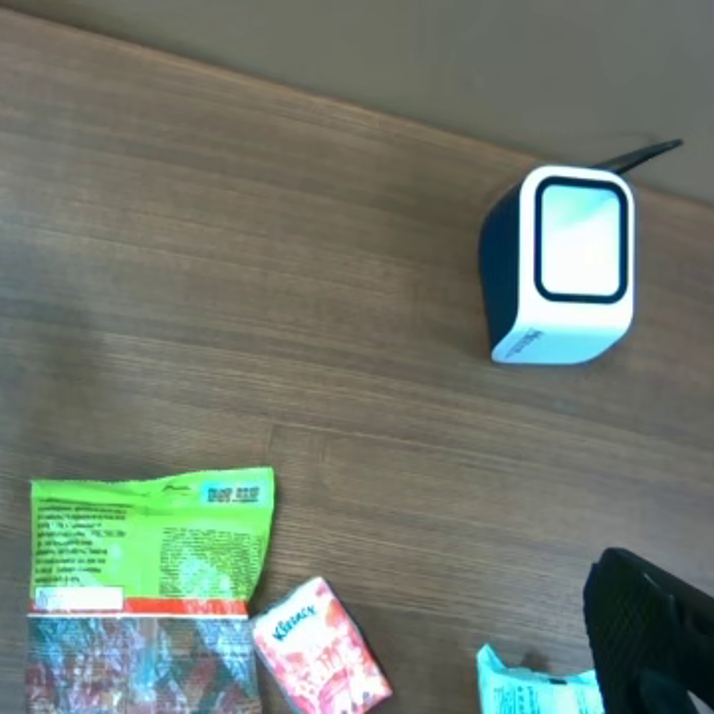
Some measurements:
To line up with the gripper, the white barcode scanner must be moved to the left in this image.
In this picture, the green snack bag at pixel (151, 546) is positioned, with respect to the white barcode scanner, to the left.
The way the green snack bag at pixel (151, 546) must go, vertically in the frame, to land at the white barcode scanner is up.
